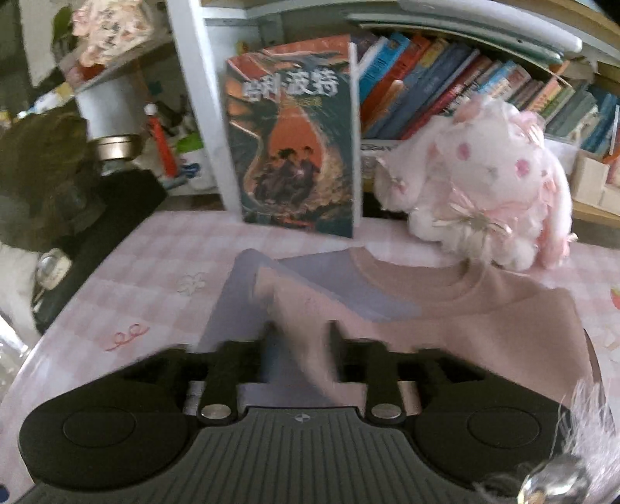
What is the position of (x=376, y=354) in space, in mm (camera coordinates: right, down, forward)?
(24, 30, 84)

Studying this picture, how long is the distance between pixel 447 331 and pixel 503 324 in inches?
2.42

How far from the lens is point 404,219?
35.8cm

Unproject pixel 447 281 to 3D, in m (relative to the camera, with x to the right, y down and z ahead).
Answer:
(0.148, 0.023, 0.263)

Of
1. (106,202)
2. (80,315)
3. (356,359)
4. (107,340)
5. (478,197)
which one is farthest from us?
(106,202)

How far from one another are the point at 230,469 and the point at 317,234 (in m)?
0.33

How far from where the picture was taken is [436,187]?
0.27m

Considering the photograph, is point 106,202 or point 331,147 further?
point 106,202

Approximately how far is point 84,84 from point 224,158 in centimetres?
44.4

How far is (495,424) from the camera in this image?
0.04m

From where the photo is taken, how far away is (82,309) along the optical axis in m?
0.32

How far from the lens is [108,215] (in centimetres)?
41.8

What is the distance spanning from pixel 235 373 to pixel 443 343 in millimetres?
195

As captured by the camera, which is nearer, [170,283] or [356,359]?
[356,359]

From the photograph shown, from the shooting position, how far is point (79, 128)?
1.256ft

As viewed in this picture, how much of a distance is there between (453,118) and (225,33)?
367 millimetres

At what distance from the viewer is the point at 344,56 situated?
239mm

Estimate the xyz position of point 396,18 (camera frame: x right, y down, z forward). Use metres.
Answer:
(0.114, -0.283, 0.240)

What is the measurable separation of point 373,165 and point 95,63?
0.47 m

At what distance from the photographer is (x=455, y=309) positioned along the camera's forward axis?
236 millimetres

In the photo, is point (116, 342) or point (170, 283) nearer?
point (116, 342)

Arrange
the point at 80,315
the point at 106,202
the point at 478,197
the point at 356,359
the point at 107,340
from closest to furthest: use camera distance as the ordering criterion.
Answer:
the point at 356,359
the point at 478,197
the point at 107,340
the point at 80,315
the point at 106,202

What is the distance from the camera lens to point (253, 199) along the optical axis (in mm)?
380
